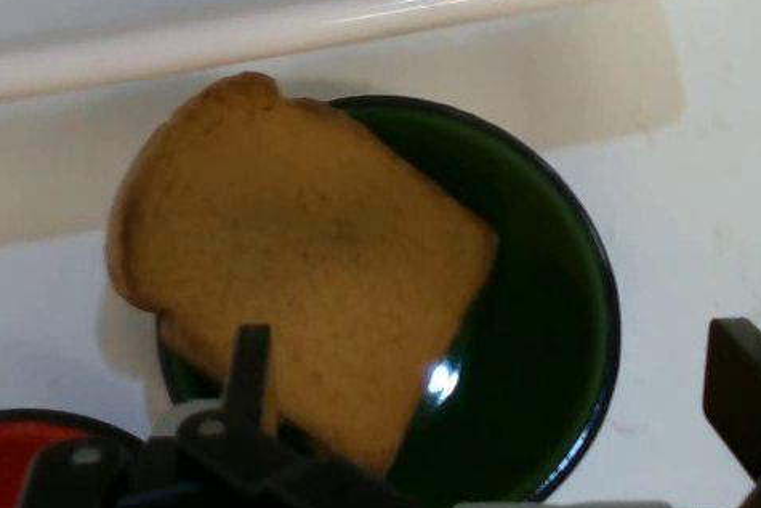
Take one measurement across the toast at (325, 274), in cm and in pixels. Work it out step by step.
Actual size ≈ 12.8 cm
Edge pixels: (137, 155), (446, 350)
Apparent size = √((446 - 137)² + (350 - 155)²) = 365 px
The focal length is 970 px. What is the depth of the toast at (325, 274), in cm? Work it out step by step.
Distance from the camera = focal length × actual size / apparent size = 970 × 12.8 / 365 = 34.0 cm
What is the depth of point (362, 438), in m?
0.331
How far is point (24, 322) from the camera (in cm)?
38.0
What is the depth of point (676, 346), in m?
0.373
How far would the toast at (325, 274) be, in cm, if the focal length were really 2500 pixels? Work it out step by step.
Distance from the camera = focal length × actual size / apparent size = 2500 × 12.8 / 365 = 87.7 cm
